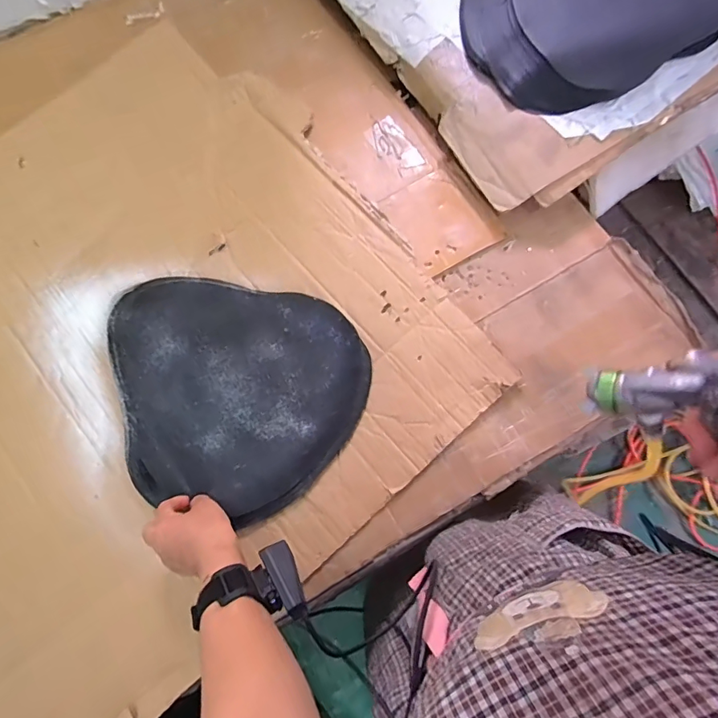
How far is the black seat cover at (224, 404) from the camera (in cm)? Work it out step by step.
Opposite edges: (113, 372), (372, 372)
True span ≈ 36.2 cm
Apparent span = 372 − 113 = 259 px
Focal length ≈ 450 px
Distance from the camera = focal length × true span ÷ apparent span = 450 × 36.2 ÷ 259 = 62.9 cm
